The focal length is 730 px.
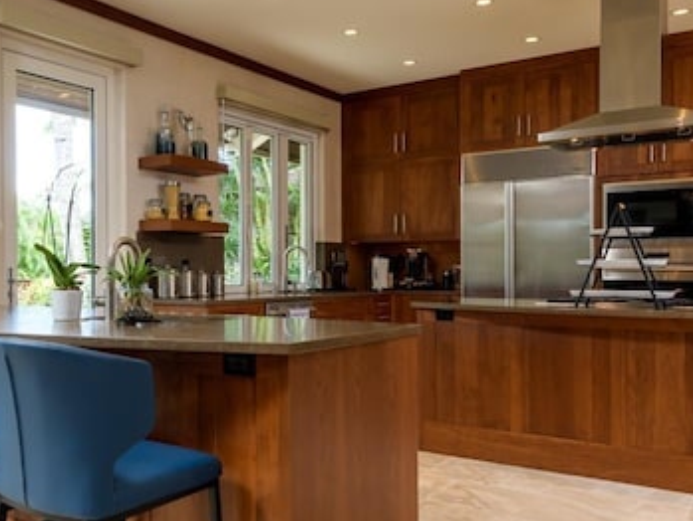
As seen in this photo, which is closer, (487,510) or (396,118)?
(487,510)

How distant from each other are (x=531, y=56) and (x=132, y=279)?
433 cm

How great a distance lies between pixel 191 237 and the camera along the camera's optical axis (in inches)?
204

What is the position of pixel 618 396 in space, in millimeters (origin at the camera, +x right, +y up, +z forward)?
(1380, -701, 3942)

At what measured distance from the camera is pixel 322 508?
2.07 metres

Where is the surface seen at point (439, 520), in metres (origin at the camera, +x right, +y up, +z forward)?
(0.40, -1.15, 3.30)

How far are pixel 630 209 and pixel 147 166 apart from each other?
3.47 m

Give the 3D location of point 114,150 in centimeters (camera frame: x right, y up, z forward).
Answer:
(-149, 71, 451)

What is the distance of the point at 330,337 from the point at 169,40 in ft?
11.6

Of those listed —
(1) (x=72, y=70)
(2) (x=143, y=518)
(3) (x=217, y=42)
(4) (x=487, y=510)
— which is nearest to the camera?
(2) (x=143, y=518)

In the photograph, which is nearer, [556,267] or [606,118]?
[606,118]

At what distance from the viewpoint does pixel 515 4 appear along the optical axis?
15.4 ft

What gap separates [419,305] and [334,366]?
7.86 feet

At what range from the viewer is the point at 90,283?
4372 mm

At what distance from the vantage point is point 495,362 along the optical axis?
14.0 ft

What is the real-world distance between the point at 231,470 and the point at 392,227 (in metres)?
4.94

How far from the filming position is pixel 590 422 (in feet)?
13.1

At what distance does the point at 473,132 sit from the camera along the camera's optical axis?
621cm

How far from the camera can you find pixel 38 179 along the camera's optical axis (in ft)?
13.3

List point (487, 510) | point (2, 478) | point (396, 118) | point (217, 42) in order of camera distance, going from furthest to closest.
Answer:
point (396, 118)
point (217, 42)
point (487, 510)
point (2, 478)

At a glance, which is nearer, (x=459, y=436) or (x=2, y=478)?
(x=2, y=478)

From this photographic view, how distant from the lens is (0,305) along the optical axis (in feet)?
12.0

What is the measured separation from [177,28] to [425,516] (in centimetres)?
346
